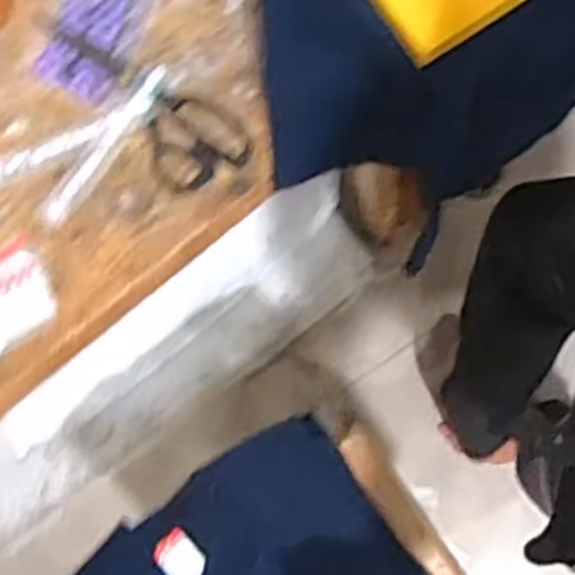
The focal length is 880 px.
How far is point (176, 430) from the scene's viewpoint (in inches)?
56.44

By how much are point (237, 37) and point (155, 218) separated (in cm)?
17.5

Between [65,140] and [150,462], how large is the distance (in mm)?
778

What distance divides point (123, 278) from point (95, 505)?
78.4 cm

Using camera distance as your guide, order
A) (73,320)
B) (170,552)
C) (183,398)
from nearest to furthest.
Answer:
(73,320)
(170,552)
(183,398)

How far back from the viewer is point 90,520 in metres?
1.44

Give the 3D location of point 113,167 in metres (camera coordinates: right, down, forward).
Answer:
(-0.146, -0.103, 0.765)

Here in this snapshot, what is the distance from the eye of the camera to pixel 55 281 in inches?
29.43

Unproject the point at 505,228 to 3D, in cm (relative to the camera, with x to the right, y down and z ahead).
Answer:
(23.8, -6.4, 94.4)

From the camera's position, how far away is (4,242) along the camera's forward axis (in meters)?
0.76

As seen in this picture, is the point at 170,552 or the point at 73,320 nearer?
the point at 73,320

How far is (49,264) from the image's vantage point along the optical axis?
2.468 ft

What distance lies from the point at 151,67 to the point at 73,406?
2.453ft

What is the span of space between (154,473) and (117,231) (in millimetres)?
770

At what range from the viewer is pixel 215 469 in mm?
913

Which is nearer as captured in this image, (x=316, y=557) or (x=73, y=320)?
(x=73, y=320)

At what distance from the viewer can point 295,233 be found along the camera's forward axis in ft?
4.47

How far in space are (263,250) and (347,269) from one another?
0.15 meters

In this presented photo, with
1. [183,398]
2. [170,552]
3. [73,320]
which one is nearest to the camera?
[73,320]

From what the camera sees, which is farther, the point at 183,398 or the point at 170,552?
the point at 183,398

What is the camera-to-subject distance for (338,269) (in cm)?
141.7

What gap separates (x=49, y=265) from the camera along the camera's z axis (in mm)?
752

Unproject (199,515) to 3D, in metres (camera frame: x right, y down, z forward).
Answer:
(-0.086, 0.226, 0.895)
